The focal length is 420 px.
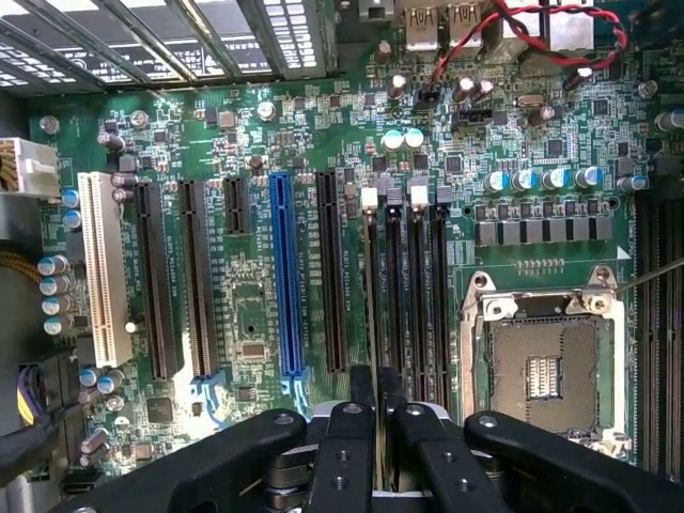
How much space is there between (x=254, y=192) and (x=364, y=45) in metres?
0.083

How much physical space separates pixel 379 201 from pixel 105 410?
0.167 meters

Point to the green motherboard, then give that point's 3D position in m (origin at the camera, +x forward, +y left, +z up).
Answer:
(247,140), at (0.193, 0.043, 0.056)

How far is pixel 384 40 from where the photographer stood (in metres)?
0.187

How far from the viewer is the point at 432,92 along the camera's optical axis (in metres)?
0.171

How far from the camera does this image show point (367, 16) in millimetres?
163

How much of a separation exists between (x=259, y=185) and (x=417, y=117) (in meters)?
0.079

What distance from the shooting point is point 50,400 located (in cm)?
18.1

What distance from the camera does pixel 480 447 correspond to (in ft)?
0.323

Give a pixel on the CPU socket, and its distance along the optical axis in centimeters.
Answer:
(545, 369), 19.7 centimeters

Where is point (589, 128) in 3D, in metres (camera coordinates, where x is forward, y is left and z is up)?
(0.190, -0.113, 0.061)

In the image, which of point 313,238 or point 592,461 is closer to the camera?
point 592,461

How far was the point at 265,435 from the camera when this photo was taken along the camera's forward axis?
3.77 inches

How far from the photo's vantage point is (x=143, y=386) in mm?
203

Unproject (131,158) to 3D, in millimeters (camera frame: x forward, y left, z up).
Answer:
(192, 96, 47)

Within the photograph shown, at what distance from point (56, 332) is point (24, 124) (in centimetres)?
9.8

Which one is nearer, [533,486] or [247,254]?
[533,486]

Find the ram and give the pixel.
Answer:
[372, 326]

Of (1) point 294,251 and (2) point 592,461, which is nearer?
(2) point 592,461

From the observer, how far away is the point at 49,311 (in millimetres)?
191
